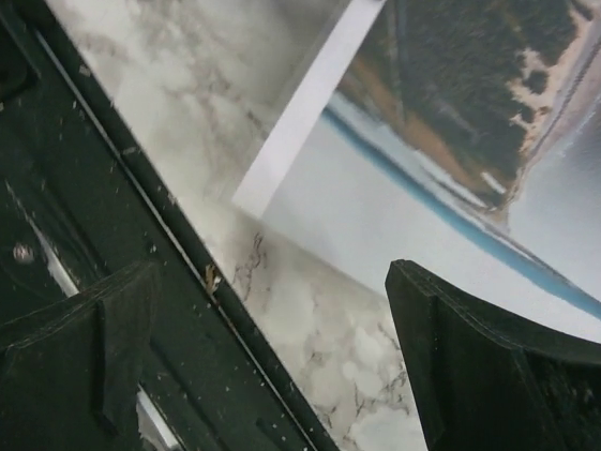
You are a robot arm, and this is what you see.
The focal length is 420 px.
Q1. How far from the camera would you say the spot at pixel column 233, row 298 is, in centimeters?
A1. about 25 cm

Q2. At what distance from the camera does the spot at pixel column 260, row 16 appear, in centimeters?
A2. about 26 cm

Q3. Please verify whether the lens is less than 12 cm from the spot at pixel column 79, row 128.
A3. nope

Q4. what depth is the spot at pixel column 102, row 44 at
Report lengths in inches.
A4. about 10 in

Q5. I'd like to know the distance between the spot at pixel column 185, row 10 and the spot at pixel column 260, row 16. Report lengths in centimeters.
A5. about 5 cm

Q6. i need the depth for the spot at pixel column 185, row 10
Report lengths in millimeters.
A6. about 257 mm

